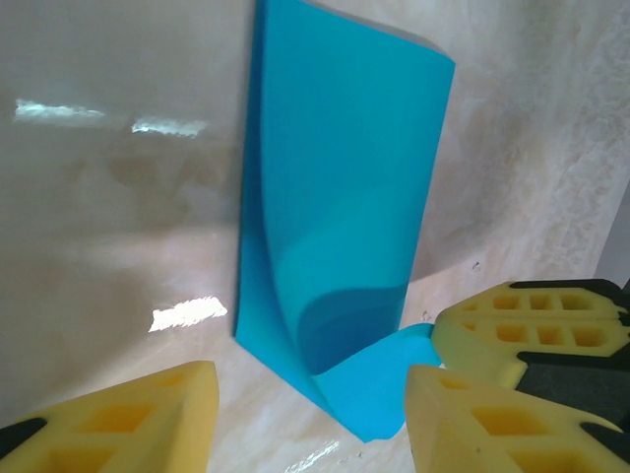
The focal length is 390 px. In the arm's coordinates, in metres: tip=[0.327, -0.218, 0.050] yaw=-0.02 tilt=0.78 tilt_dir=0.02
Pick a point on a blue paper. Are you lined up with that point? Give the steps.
Blue paper: at (348, 98)
Spot straight below the gripper: (229, 318)
Gap right in the picture ≈ 0.047 m
Gap up in the picture ≈ 0.061 m
Picture right, in the arm's axes = (cos(yaw), sin(yaw)) = (cos(-0.02), sin(-0.02)) = (1.000, -0.020)
Picture up, in the arm's axes = (-sin(yaw), cos(yaw)) = (0.020, 1.000)
Move = gap right × picture right + gap up × picture up = 0.047 × (1.000, -0.020) + 0.061 × (0.020, 1.000) = (0.048, 0.060) m
Target = tip + move = (0.327, -0.218) + (0.048, 0.060) = (0.375, -0.158) m
Distance to move = √(0.048² + 0.060²) = 0.077 m
Lined up (within 0.02 m)? 0.077 ≥ 0.02, so no
